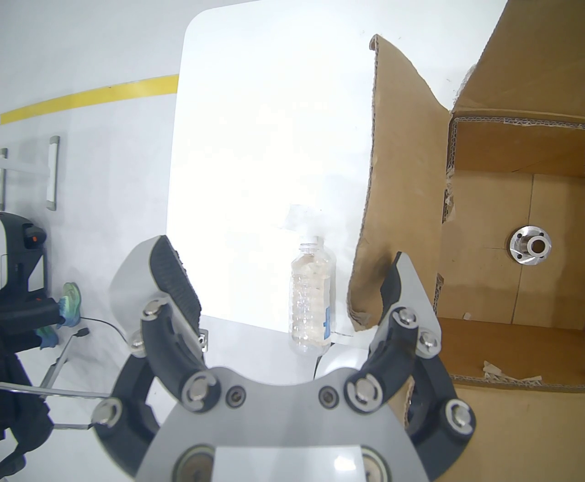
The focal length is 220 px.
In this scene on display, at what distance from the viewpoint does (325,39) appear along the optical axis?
346 mm

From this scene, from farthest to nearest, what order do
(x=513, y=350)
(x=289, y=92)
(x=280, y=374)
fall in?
1. (x=280, y=374)
2. (x=289, y=92)
3. (x=513, y=350)

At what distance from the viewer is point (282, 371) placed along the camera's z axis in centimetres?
101.6

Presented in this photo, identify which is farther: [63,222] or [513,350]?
[63,222]

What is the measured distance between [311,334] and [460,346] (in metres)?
0.191

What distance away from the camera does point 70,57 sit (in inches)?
49.93

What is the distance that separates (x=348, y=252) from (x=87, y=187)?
1.611 metres

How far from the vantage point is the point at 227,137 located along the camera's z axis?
396mm

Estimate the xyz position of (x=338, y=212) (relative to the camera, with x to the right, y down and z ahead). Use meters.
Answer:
(0.088, -0.051, 0.356)

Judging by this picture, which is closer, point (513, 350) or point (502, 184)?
point (513, 350)

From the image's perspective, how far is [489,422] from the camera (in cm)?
16.4

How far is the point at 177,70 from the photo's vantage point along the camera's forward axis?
42.67 inches

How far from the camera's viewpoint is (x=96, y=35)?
3.969 feet

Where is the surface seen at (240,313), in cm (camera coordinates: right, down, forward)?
(-8.3, 12.9, 40.4)

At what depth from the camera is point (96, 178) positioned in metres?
1.234

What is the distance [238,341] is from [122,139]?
1.273 metres

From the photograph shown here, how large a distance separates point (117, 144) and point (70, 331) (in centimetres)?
124.7
